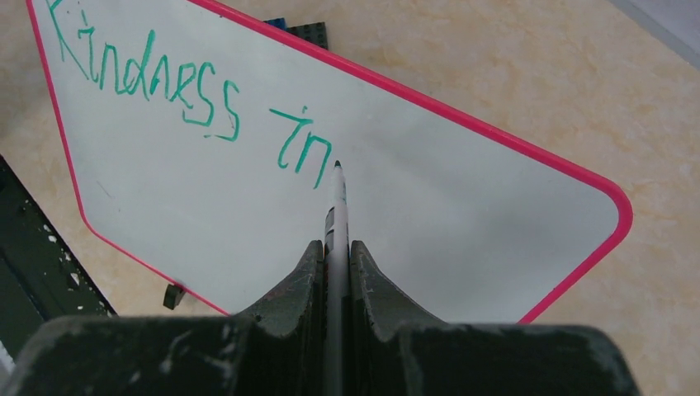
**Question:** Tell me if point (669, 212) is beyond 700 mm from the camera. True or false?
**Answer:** false

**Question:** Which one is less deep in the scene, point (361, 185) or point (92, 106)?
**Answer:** point (361, 185)

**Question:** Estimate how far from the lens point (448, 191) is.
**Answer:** about 203 mm

